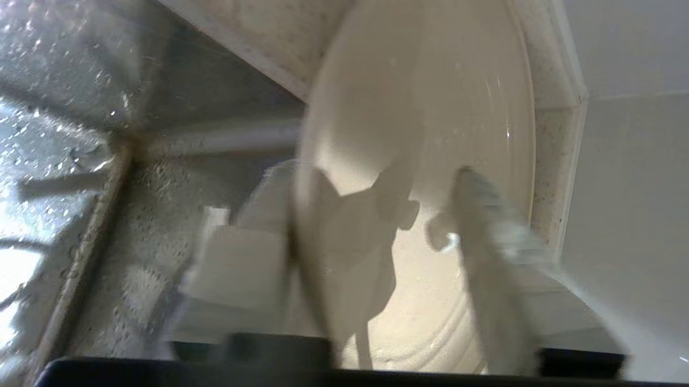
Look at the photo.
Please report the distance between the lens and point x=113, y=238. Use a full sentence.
The distance between the lens and point x=113, y=238 is 10.7 inches.
